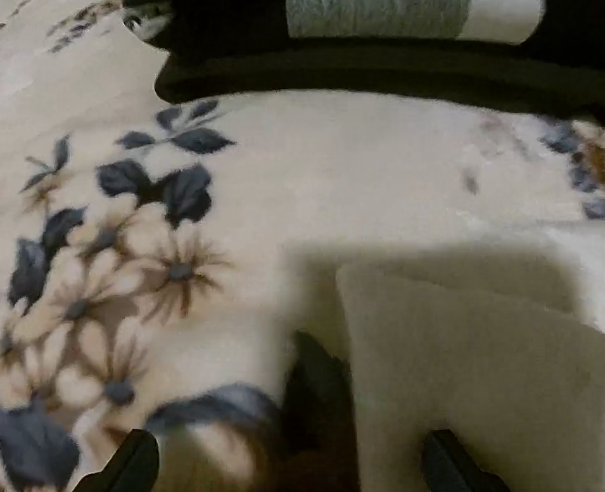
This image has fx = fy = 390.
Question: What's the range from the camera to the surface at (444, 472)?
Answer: 82mm

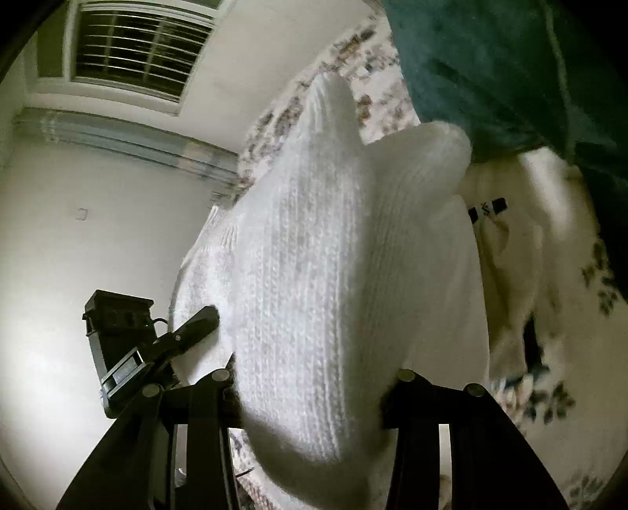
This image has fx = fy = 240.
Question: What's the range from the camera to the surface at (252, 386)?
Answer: 81mm

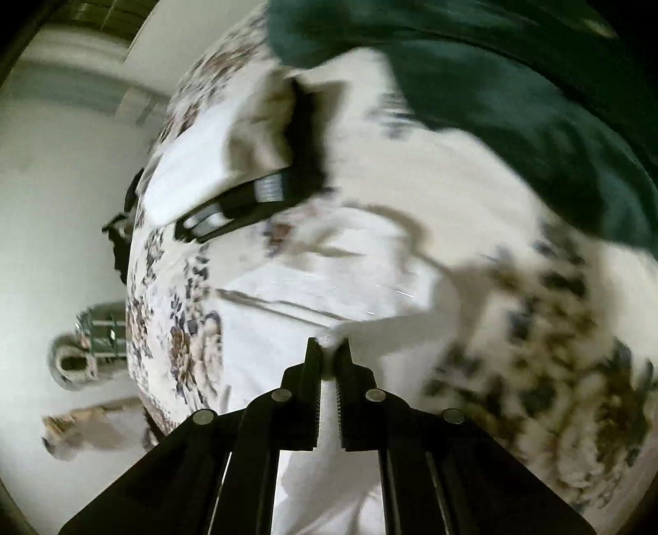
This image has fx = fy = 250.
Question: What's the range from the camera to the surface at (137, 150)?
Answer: 1473mm

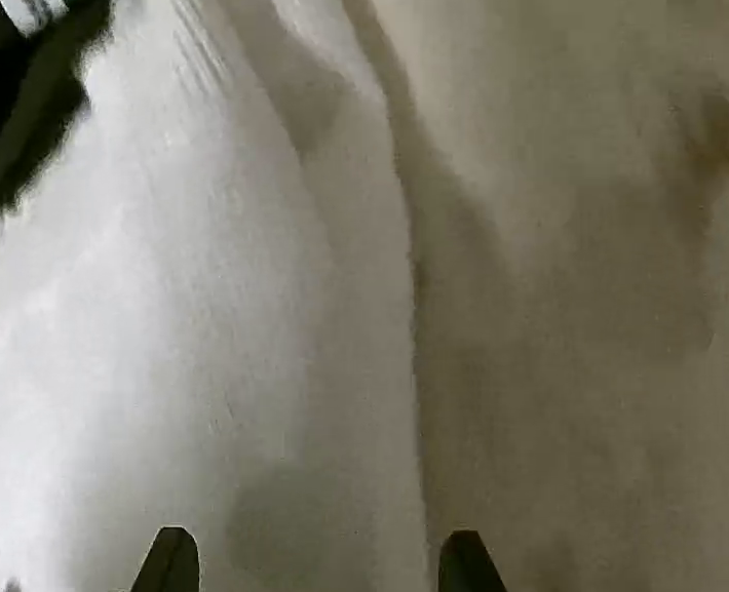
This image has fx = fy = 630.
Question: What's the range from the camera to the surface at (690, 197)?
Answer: 138mm

